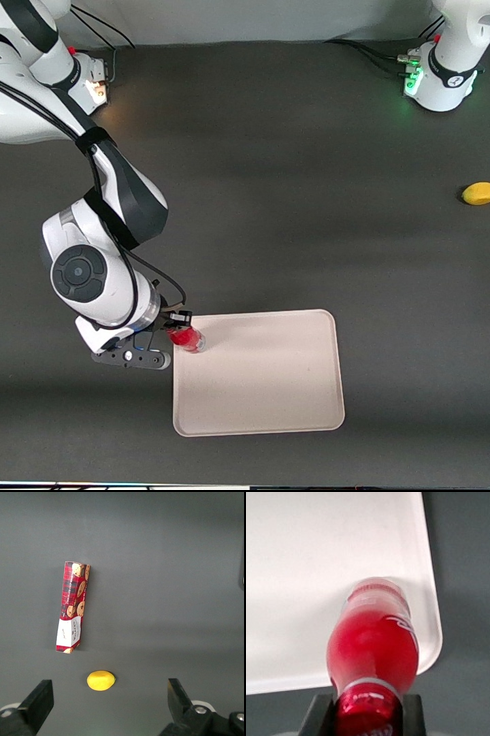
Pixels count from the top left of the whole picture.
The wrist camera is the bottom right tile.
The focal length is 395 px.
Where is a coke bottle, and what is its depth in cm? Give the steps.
Pixel: (374, 647)
Endpoints: (330, 677), (418, 668)
Size in pixels = √((418 − 330)² + (677 − 668)²) = 88 px
Actual size ≈ 4.2 cm
Distance from the camera = focal length × actual size / size in pixels = 395 × 4.2 / 88 = 18.9 cm
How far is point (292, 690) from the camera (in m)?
0.34
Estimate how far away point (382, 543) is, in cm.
31.6
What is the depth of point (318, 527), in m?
0.32
